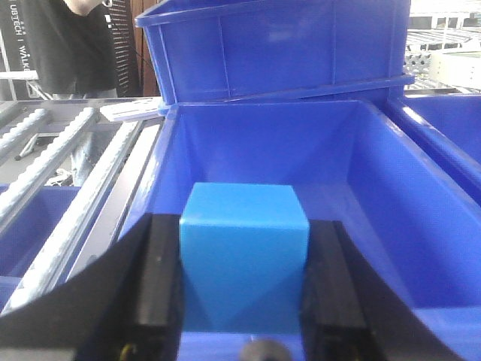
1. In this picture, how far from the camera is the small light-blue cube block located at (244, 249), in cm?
The small light-blue cube block located at (244, 249) sits about 9.9 centimeters away.
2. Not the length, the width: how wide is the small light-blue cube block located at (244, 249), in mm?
That'd be about 33 millimeters.
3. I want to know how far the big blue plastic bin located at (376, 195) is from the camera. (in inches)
Somewhere near 23.1 inches.
